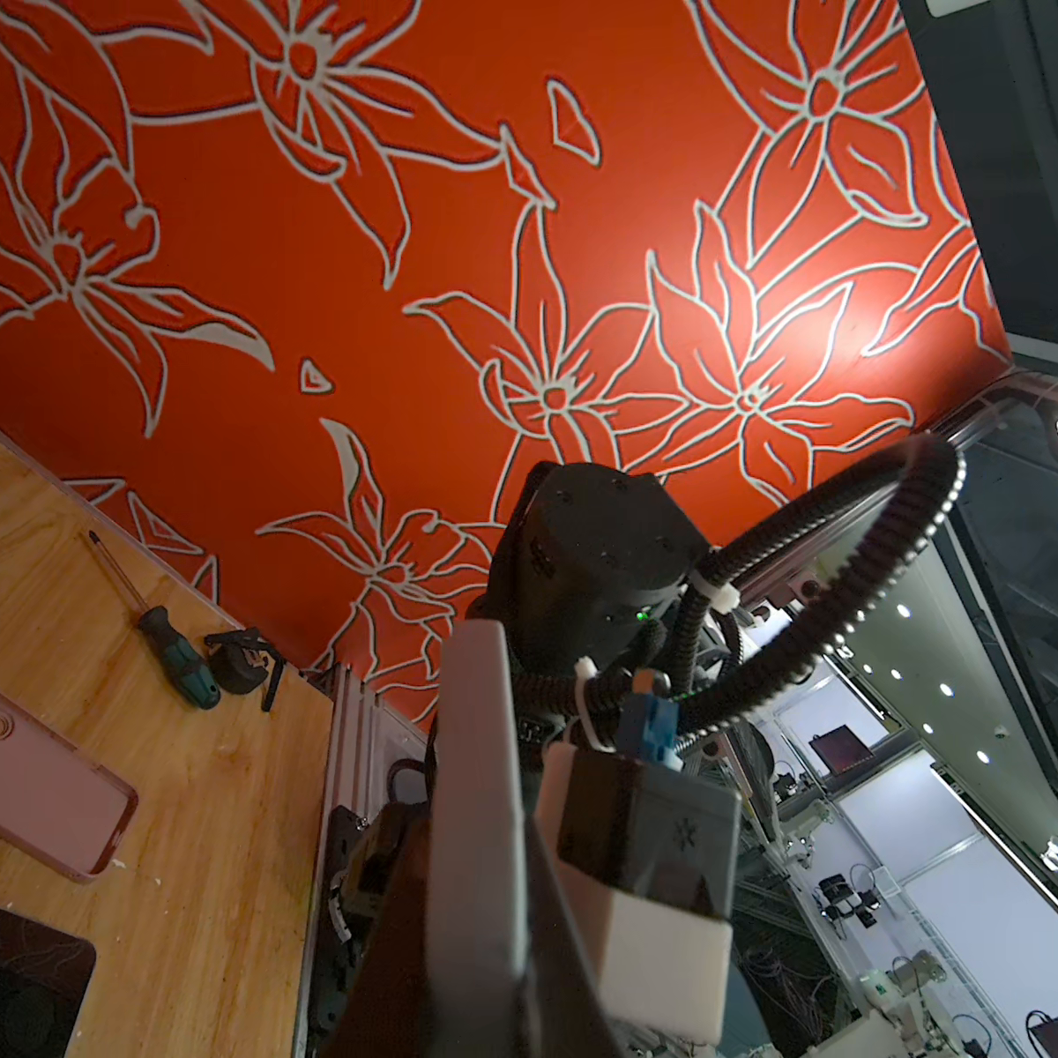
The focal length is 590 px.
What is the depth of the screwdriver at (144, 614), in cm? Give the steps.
Actual size ≈ 19.8 cm
Edges: (93, 546), (213, 706)
Size in the image = √((213 - 93)² + (706 - 546)²) = 200 px
Depth = focal length × actual size / size in the image = 590 × 19.8 / 200 = 58.4 cm
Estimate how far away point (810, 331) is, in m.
0.711
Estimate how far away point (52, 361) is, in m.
0.641
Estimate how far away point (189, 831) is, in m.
0.500
